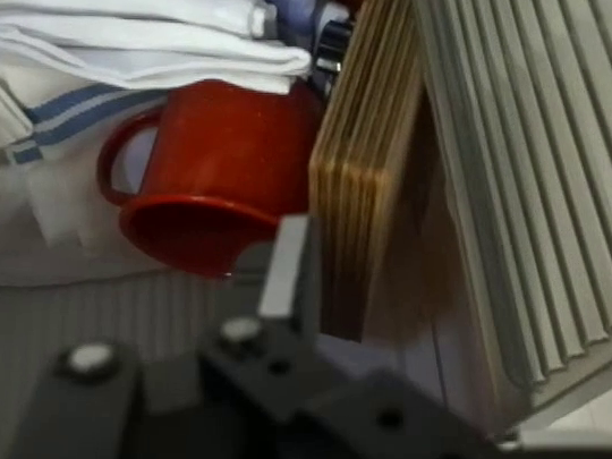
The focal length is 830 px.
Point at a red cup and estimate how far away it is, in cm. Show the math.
Pixel: (227, 175)
Endpoints: (126, 237), (310, 91)
Size in the image = √((310 - 126)² + (237 - 91)²) = 235 px
Real size ≈ 10.8 cm
Distance from the camera = focal length × real size / size in the image = 830 × 10.8 / 235 = 38.1 cm
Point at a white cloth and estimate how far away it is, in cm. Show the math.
Pixel: (130, 53)
Endpoints: (141, 89), (147, 21)
Size in the image = √((147 - 141)² + (89 - 21)²) = 68 px
Real size ≈ 2.8 cm
Distance from the camera = focal length × real size / size in the image = 830 × 2.8 / 68 = 34.2 cm
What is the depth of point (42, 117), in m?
0.386
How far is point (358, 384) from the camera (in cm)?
9.8
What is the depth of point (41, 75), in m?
0.366
